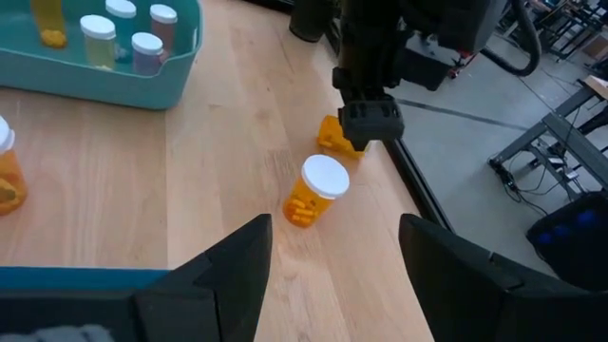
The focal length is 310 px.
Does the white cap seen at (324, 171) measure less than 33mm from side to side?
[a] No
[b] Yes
a
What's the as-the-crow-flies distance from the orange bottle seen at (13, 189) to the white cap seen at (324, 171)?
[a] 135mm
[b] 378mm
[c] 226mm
c
